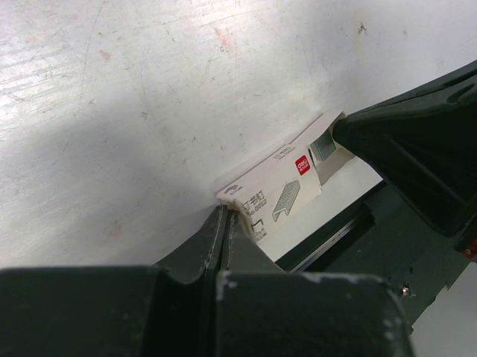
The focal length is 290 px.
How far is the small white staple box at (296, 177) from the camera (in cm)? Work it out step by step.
True span ≈ 3.2 cm
Edge pixels: (277, 151), (312, 199)
Span in pixels = √((312 - 277)² + (199 - 151)²) = 59 px
Distance = focal length × true span / span in pixels = 290 × 3.2 / 59 = 15.7 cm
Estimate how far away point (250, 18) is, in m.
0.144
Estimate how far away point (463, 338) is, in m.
0.342
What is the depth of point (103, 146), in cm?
12.0
